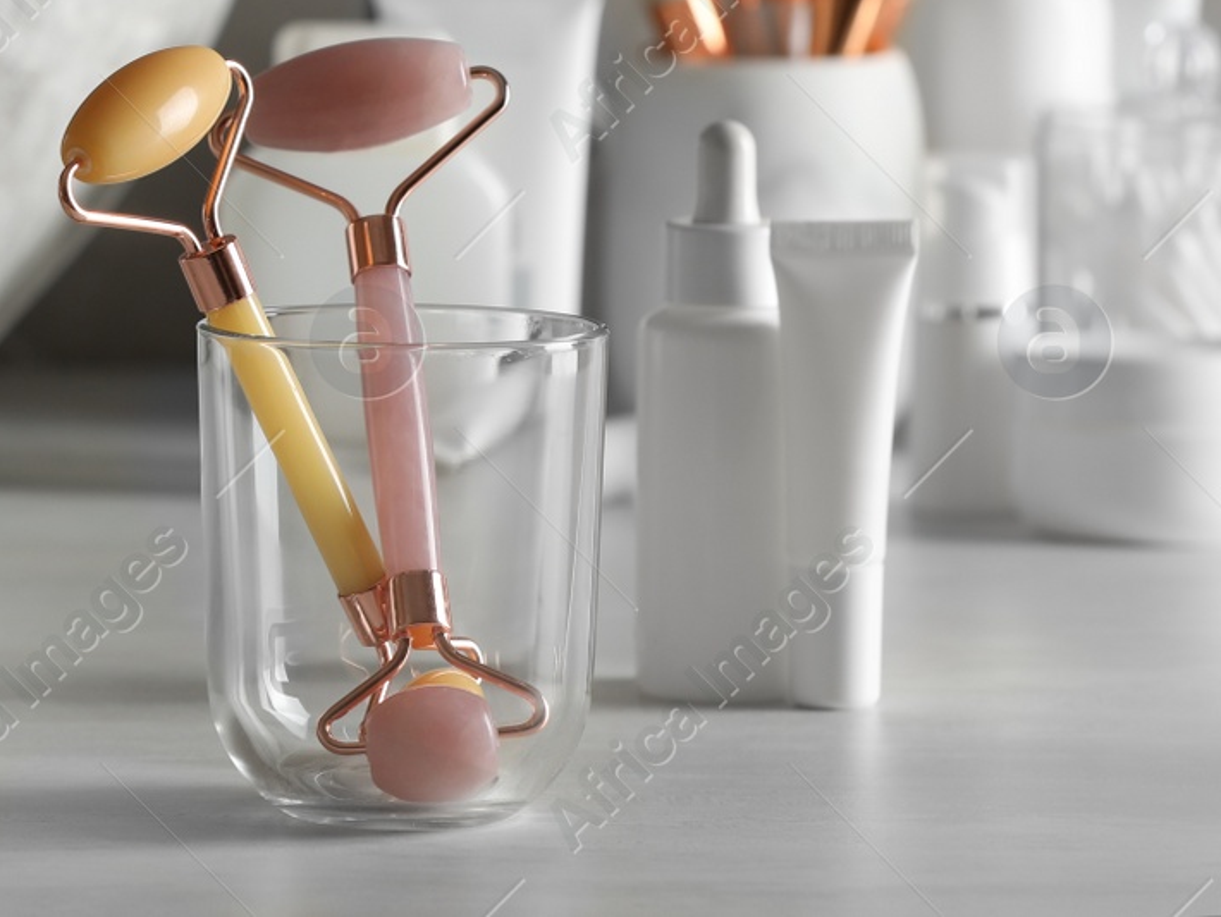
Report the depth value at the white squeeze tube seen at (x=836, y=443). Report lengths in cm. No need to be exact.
~83 centimetres
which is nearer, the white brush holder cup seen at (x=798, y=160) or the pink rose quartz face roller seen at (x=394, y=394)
the pink rose quartz face roller
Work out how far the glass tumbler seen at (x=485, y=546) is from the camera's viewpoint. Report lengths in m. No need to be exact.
~0.75 metres
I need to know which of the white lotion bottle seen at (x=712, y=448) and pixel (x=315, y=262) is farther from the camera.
pixel (x=315, y=262)
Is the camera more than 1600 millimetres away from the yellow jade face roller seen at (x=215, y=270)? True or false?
false
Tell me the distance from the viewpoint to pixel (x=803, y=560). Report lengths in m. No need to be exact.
~0.82 metres
